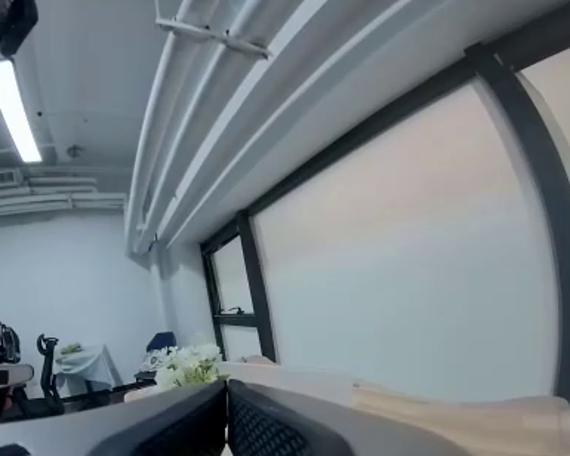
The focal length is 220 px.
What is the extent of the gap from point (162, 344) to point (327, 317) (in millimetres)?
1949

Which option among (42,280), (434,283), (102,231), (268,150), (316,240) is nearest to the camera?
(434,283)

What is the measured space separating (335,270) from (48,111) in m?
2.891

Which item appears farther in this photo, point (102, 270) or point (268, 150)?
point (102, 270)

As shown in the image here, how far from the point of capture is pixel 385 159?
102.1 cm

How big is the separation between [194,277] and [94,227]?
67.23 inches

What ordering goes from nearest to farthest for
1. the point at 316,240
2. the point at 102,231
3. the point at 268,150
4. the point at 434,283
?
the point at 434,283
the point at 268,150
the point at 316,240
the point at 102,231

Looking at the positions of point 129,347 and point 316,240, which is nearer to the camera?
point 316,240

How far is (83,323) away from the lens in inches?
72.89

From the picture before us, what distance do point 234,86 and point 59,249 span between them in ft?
9.663

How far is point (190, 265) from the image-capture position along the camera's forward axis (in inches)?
87.62

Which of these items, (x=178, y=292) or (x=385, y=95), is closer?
(x=385, y=95)

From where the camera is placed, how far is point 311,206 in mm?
1337

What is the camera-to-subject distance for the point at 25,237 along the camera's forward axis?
5.585 ft

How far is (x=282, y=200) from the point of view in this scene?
4.968 feet

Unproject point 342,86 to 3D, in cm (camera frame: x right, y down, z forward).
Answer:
(22.5, -51.5, 80.0)

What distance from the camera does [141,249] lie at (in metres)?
2.466

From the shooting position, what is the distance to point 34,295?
1563mm

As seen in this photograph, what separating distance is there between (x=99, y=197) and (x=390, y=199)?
3008 millimetres

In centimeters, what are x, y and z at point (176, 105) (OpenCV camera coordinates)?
(-48.2, -61.1, 96.4)

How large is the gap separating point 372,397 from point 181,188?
5.703 ft

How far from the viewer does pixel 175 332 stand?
2.340 meters

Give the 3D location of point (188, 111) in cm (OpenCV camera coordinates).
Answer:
(-42.4, -57.0, 97.2)
